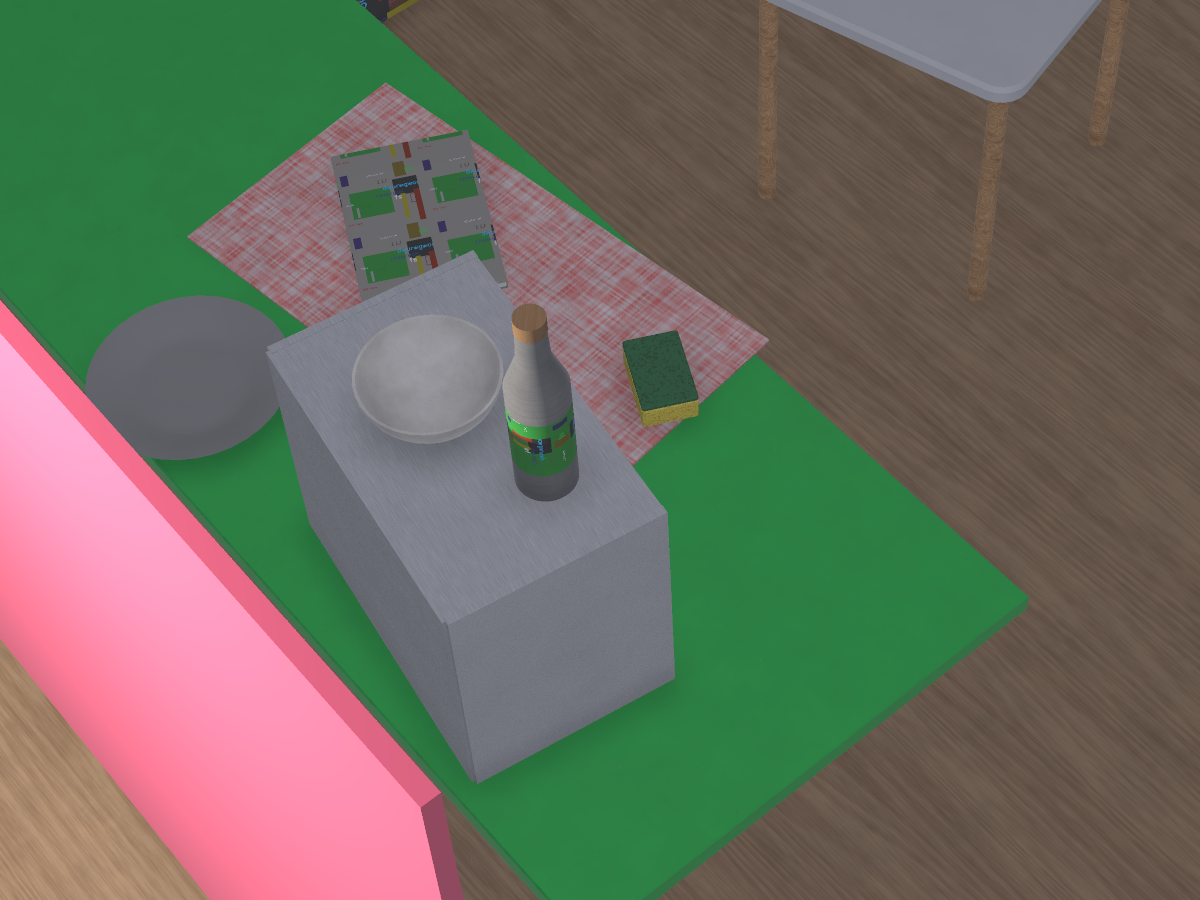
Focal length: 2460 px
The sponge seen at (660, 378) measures 0.07 m across.
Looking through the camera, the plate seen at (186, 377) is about 2.73 m away.
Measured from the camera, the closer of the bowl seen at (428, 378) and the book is the bowl.
